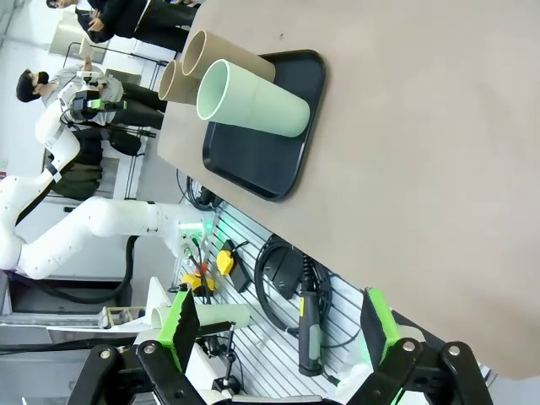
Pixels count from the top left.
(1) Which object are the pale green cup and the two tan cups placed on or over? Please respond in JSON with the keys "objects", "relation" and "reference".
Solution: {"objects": ["pale green cup", "two tan cups"], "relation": "on", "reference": "black tray"}
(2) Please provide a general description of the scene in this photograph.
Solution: The photograph shows an indoor workspace, seen sideways, with a beige tabletop holding a dark tray and several cups. Beside the table are a white robotic arm and a slatted metal surface with cables and equipment, while black and green gripper parts appear along the bottom edge. People are standing in the background.
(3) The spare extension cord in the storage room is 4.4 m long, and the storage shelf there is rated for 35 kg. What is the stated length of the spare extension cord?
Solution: 4.4 m
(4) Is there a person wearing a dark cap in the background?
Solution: Yes, there is.
(5) I need the actual distance from the mint cup @ 253,105 to the surface at 448,56, not the on-screen one. Answer in centimetres. Reply in plain English.
Solution: About 26.1 cm, straight-line.
